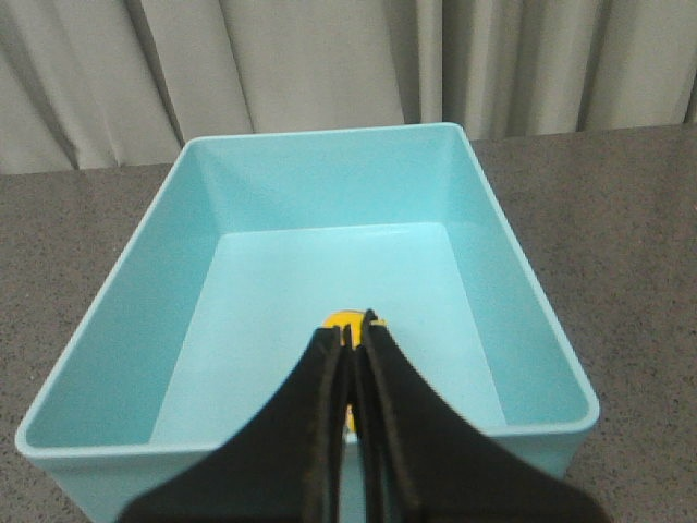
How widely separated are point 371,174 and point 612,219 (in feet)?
0.769

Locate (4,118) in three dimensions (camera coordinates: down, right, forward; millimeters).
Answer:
(-138, -400, 624)

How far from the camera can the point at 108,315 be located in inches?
11.65

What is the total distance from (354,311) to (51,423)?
227mm

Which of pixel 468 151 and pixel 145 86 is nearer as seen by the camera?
pixel 468 151

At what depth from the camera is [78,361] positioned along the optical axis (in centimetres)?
26.3

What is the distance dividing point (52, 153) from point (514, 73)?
578mm

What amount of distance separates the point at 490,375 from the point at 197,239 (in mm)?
258

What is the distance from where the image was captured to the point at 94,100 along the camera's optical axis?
0.623 m

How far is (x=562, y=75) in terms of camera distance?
0.643m

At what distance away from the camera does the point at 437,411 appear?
0.081 m

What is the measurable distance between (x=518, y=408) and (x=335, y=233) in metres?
0.251

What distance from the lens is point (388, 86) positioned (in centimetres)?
63.4

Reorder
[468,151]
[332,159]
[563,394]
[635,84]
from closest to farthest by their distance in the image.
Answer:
[563,394] < [468,151] < [332,159] < [635,84]

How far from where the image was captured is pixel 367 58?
1.997 feet

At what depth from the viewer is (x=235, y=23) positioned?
59.8 centimetres

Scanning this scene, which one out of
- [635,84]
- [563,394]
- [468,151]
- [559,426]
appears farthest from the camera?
[635,84]

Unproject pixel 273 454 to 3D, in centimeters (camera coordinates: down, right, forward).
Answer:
(2.7, -1.0, 6.8)

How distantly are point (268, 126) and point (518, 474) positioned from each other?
63.7 centimetres

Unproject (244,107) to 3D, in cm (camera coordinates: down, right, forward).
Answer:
(-15.4, -12.5, 63.6)

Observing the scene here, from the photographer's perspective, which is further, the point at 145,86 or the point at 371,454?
the point at 145,86

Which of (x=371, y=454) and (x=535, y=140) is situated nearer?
(x=371, y=454)

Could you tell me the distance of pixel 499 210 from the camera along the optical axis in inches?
13.55
